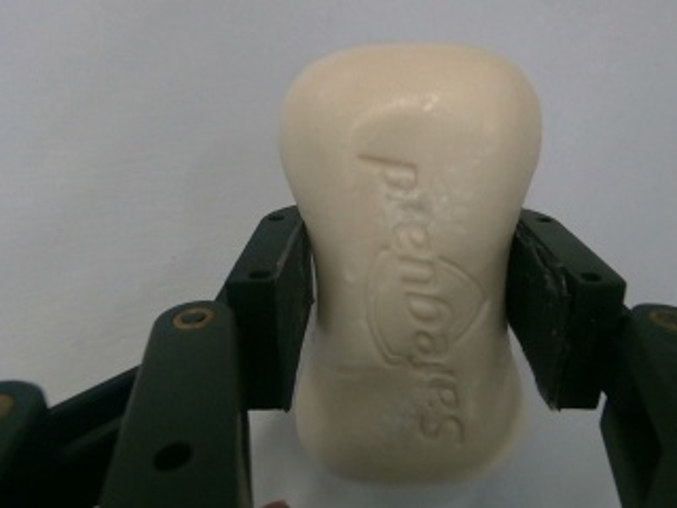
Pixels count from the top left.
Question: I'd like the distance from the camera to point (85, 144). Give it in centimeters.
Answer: 13.5 centimeters

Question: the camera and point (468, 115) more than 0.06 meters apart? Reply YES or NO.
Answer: YES

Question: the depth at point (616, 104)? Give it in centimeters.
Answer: 13.5 centimeters

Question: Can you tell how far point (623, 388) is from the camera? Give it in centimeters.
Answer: 6.8 centimeters

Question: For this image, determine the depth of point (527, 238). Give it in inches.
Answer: 3.5 inches

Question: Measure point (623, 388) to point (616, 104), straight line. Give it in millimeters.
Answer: 103 millimeters

